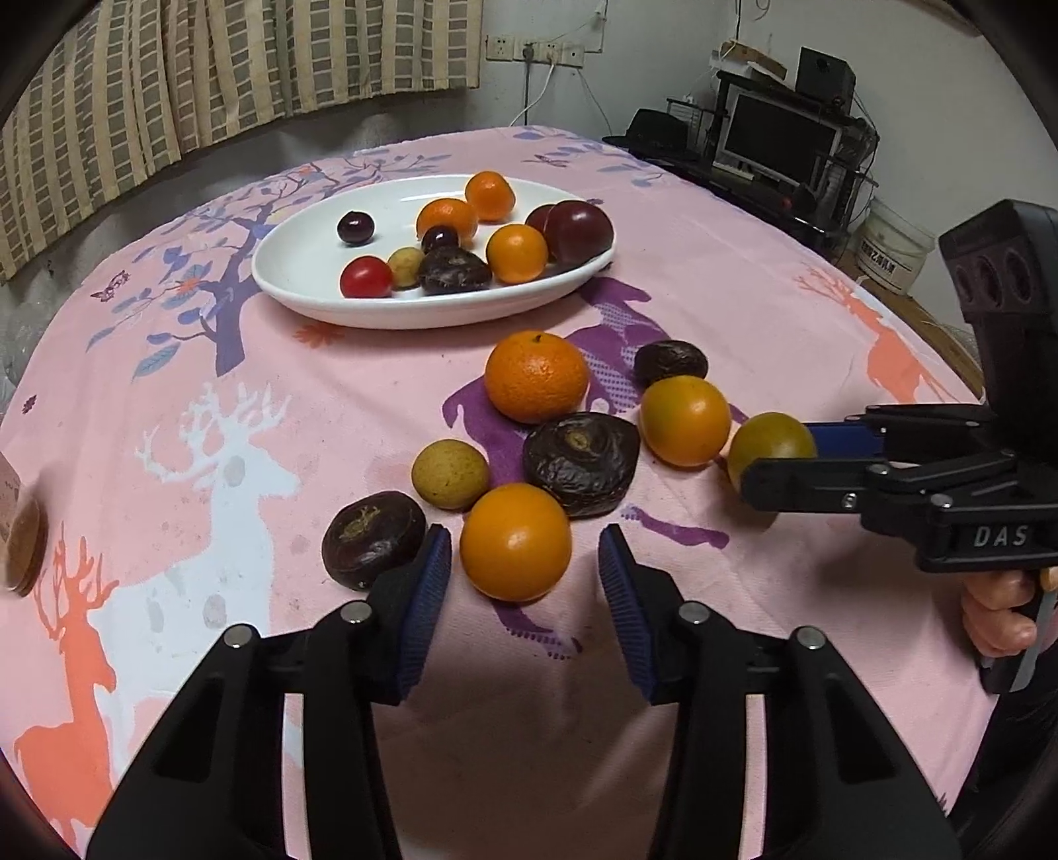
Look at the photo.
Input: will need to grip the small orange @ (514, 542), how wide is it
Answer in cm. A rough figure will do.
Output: about 3 centimetres
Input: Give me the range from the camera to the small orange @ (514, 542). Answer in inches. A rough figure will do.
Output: about 4 inches
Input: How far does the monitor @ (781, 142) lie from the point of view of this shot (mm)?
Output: about 912 millimetres
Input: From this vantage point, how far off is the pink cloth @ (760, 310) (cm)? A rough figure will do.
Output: about 26 centimetres
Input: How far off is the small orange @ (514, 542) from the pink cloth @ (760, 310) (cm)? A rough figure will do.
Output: about 26 centimetres
